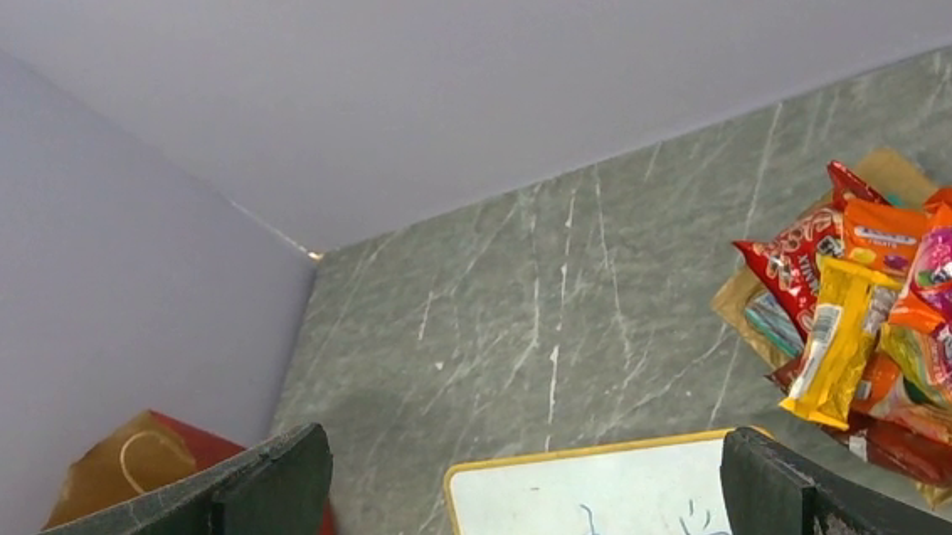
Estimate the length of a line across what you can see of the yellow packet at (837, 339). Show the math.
Physical size ≈ 12.2 cm
Opposite edges: (811, 419), (862, 265)
Size in pixels = √((862 - 811)² + (419 - 265)²) = 162 px
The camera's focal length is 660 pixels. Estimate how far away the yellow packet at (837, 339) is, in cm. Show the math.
Distance from the camera = focal length · physical size / size in pixels = 660 · 12.2 / 162 = 49.7 cm
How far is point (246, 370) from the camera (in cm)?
102.7
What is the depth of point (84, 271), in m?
0.84
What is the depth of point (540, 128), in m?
0.85
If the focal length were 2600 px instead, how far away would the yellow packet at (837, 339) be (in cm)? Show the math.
Distance from the camera = focal length · physical size / size in pixels = 2600 · 12.2 / 162 = 195.8 cm
